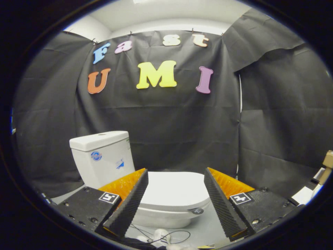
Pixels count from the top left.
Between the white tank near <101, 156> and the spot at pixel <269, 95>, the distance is 41.7 inches.
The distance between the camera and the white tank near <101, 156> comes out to 15.3 inches.
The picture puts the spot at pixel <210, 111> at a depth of 40.5 inches.
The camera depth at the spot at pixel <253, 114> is 28.5 inches.
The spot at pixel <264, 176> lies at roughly 19.5 inches from the camera.
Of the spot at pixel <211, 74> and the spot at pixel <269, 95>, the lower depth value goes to the spot at pixel <269, 95>.
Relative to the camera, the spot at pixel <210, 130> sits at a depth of 41.4 inches.
